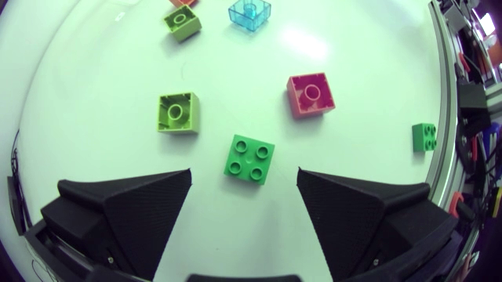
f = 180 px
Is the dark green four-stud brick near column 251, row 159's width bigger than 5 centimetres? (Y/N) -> N
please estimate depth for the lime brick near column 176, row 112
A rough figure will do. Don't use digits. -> fourteen centimetres
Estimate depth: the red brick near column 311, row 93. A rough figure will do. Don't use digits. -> fourteen centimetres
